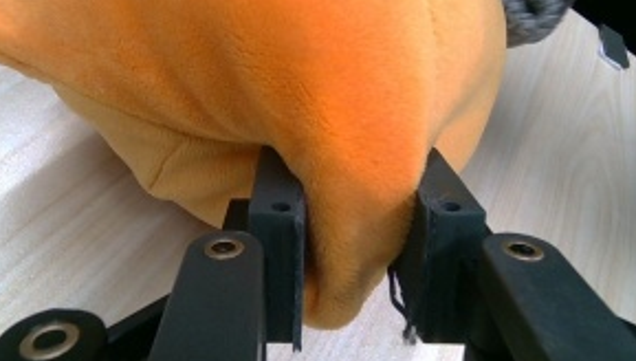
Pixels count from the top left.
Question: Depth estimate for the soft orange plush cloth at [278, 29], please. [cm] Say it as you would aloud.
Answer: seven centimetres

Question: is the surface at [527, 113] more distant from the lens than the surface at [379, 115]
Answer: yes

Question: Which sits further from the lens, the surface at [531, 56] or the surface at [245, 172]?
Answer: the surface at [531, 56]

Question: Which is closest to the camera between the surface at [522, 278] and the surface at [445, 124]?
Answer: the surface at [522, 278]

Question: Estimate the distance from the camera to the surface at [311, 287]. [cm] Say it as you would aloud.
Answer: nine centimetres

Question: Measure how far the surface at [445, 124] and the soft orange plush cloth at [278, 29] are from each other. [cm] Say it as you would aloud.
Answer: four centimetres

